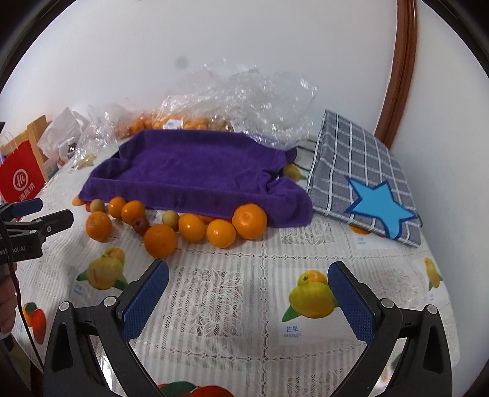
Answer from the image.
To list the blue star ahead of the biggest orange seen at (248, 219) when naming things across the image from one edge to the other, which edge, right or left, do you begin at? right
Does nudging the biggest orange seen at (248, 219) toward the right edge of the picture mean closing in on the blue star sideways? yes
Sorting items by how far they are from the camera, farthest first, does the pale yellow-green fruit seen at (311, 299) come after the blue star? yes
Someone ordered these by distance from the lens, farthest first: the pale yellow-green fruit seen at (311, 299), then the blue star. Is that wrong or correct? wrong
